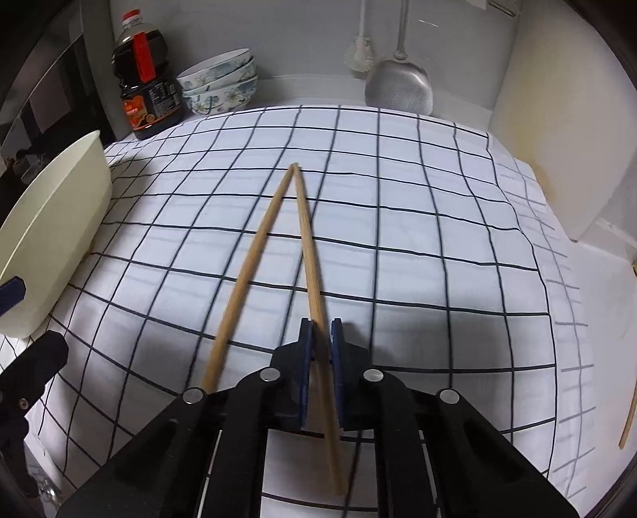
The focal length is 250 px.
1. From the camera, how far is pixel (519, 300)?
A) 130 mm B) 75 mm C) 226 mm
A
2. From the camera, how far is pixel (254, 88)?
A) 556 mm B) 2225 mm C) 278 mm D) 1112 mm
C
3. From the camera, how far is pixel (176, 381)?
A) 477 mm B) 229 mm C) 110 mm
C
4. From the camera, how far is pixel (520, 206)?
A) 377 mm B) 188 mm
B
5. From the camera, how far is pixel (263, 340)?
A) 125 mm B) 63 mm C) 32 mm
A
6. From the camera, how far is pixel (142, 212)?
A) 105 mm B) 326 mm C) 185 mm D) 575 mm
C
